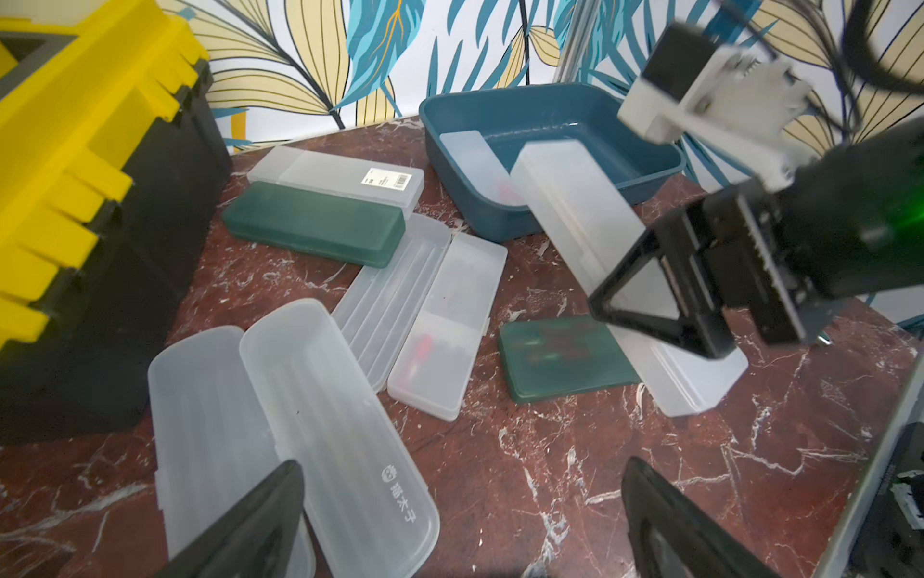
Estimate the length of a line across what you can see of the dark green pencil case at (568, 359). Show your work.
Actual span ≈ 7.4 cm
Edges: (561, 316), (575, 393)
Apparent span = √((575 − 561)² + (393 − 316)²) = 78 px
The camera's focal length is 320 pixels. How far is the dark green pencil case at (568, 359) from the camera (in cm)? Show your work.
Depth = focal length × actual span / apparent span = 320 × 7.4 / 78 = 30.4 cm
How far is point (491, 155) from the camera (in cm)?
48.9
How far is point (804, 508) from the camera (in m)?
0.291
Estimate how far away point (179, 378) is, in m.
0.273
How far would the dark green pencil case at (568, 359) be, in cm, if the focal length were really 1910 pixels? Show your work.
Depth = focal length × actual span / apparent span = 1910 × 7.4 / 78 = 181.2 cm
